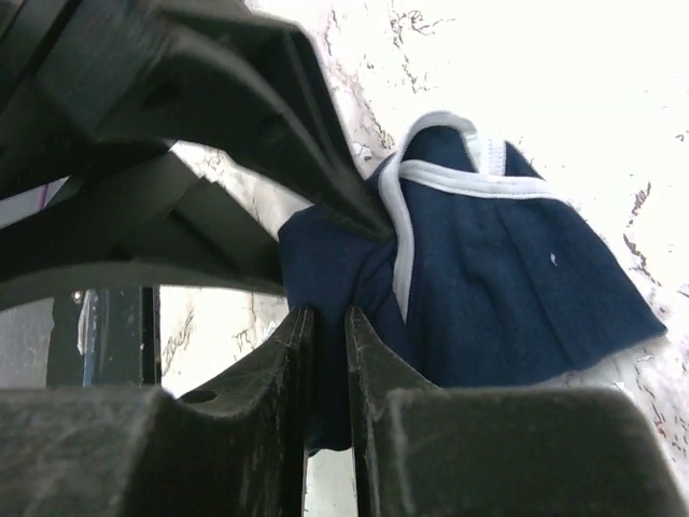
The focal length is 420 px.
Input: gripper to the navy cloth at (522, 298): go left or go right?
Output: right
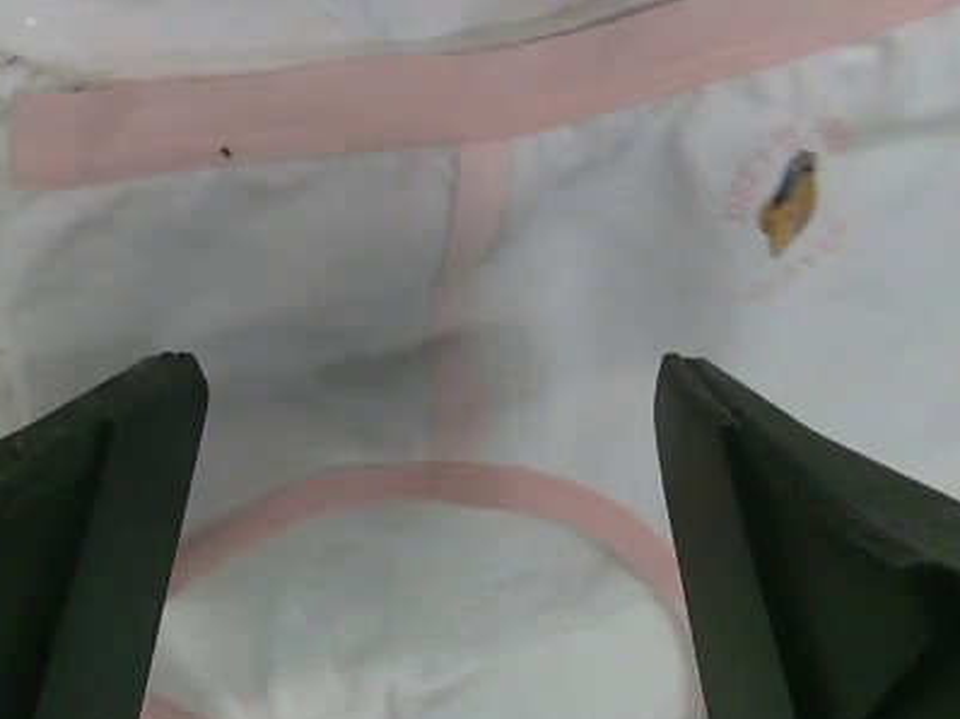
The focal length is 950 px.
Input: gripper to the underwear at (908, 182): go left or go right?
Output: right
